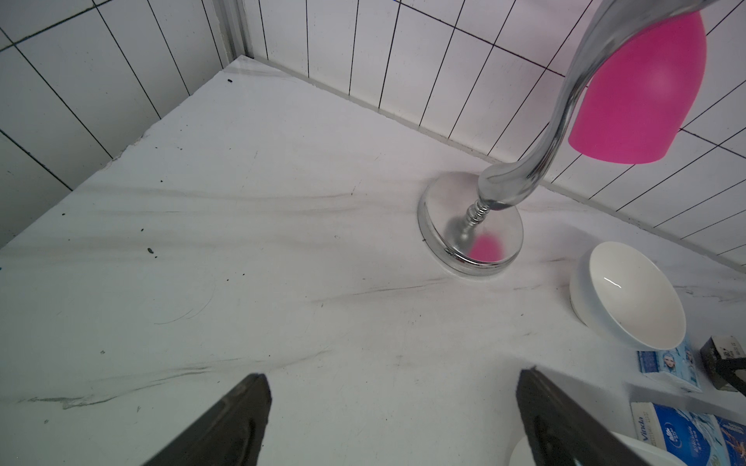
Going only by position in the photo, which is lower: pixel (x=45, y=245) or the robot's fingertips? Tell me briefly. In the photo, the robot's fingertips appear lower than pixel (x=45, y=245).
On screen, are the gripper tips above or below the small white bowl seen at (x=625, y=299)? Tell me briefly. In the photo, the gripper tips are below the small white bowl seen at (x=625, y=299).
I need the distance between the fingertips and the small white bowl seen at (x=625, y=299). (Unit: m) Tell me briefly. About 0.415 m.
